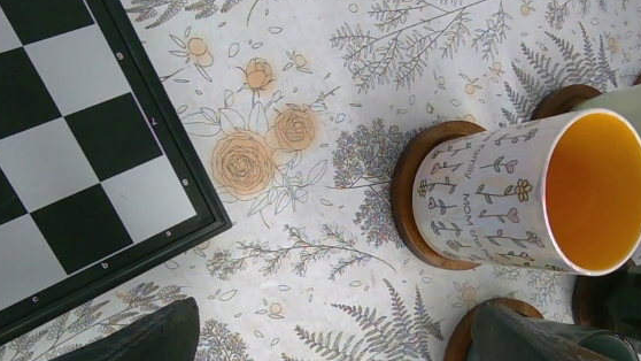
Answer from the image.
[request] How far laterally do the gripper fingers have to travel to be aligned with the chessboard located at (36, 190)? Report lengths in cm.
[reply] 14.8 left
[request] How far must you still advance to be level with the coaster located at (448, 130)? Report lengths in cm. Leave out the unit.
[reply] 21.5
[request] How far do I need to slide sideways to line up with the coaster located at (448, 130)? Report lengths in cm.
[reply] 7.6 right
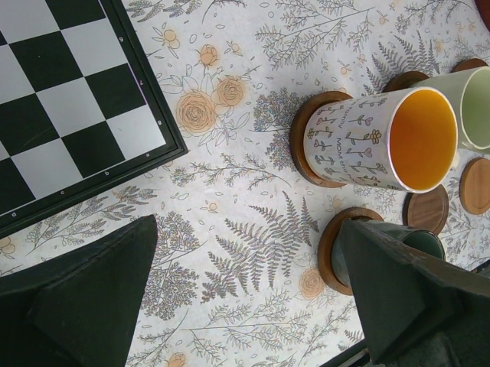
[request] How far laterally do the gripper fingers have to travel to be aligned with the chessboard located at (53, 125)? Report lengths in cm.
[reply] 14.9 left
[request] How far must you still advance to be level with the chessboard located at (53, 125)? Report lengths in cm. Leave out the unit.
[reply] 11.1
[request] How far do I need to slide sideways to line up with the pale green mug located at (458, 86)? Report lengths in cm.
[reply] 21.2 right
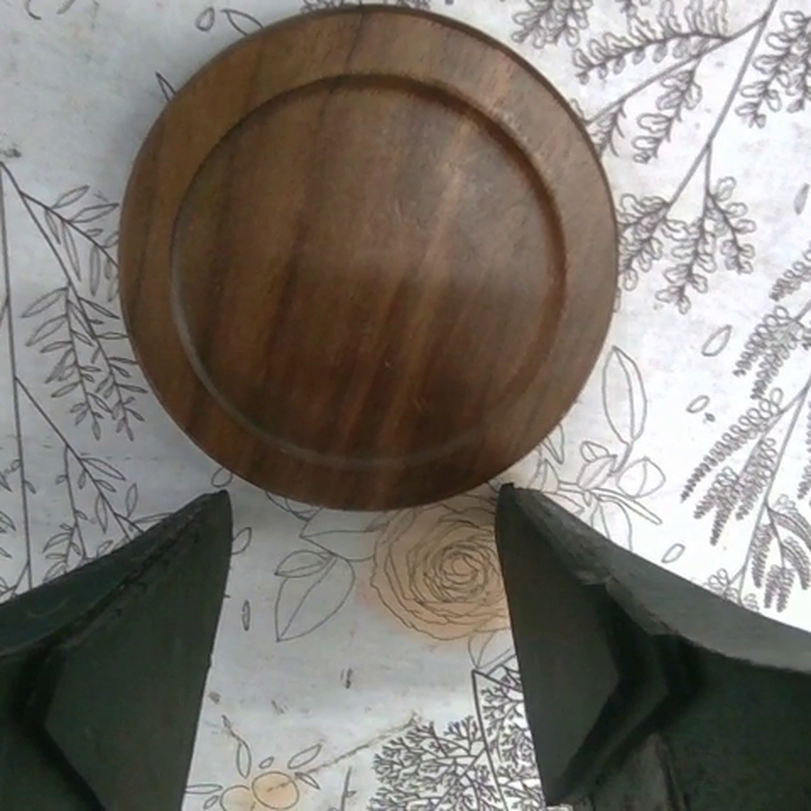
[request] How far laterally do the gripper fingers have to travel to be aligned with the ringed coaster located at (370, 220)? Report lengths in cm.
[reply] 0.1 right
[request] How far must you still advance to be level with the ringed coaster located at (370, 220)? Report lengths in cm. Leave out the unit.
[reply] 2.5
